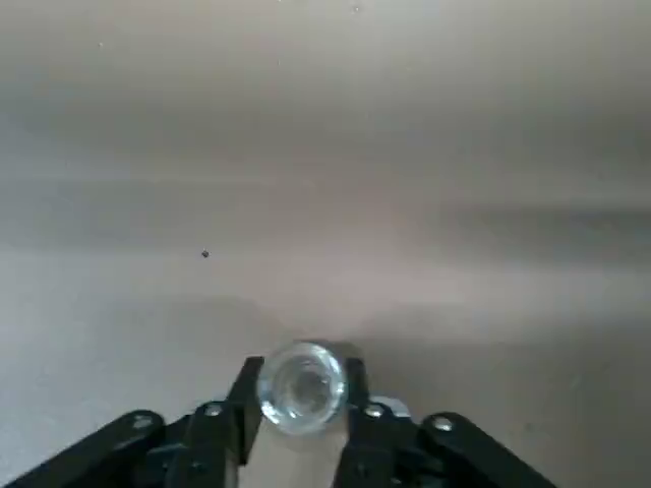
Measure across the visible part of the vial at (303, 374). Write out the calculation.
Actual size ≈ 3.0 cm
Opposite edges: (303, 342), (303, 434)
Size in pixels = 434 − 342 = 92 px
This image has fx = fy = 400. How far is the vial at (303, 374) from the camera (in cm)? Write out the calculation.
Depth = focal length × actual size / size in pixels = 400 × 3.0 / 92 = 13.0 cm
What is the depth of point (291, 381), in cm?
13.8
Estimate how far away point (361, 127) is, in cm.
21.9
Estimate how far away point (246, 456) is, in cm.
12.0
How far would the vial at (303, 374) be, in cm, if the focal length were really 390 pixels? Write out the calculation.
Depth = focal length × actual size / size in pixels = 390 × 3.0 / 92 = 12.7 cm
